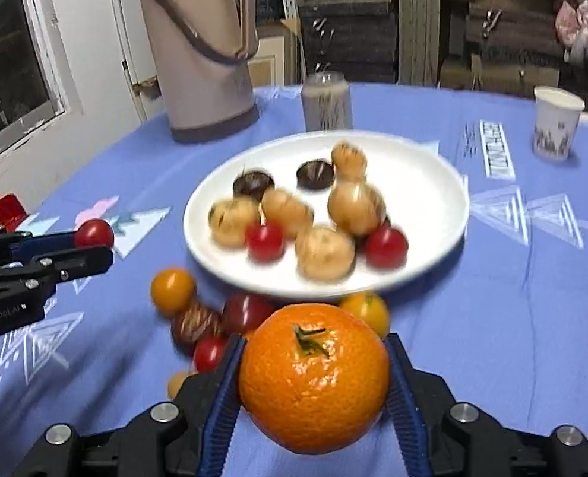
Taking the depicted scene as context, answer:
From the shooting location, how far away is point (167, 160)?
1.755 ft

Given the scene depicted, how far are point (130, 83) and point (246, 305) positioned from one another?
63.54 inches

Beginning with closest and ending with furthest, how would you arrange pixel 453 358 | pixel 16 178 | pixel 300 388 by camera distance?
1. pixel 300 388
2. pixel 453 358
3. pixel 16 178

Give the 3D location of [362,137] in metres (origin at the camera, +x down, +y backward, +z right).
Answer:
(-0.118, -0.411, 0.079)

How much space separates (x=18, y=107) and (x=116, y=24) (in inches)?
21.92

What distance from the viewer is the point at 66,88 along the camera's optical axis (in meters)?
1.23

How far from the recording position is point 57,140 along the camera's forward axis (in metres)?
1.23

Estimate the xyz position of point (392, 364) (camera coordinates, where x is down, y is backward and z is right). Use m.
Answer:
(0.036, -0.097, 0.028)

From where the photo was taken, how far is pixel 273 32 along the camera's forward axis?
1.31m

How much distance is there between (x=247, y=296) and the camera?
9.36 inches

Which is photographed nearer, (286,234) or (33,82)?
(286,234)

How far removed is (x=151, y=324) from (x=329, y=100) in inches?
13.25

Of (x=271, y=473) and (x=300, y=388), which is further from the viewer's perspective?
(x=271, y=473)

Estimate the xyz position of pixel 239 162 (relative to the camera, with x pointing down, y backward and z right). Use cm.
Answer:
(-8.6, -40.3, -6.2)

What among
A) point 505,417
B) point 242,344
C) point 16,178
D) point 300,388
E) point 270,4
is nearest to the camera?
point 300,388

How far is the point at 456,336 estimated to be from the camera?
22.6 cm

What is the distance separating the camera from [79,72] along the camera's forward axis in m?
1.22

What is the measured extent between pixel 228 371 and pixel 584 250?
330mm

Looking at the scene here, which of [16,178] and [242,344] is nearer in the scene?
[242,344]

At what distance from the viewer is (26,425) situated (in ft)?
0.67

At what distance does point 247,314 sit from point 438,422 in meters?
0.17

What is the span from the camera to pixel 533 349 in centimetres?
20.2

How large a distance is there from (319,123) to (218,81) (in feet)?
0.61
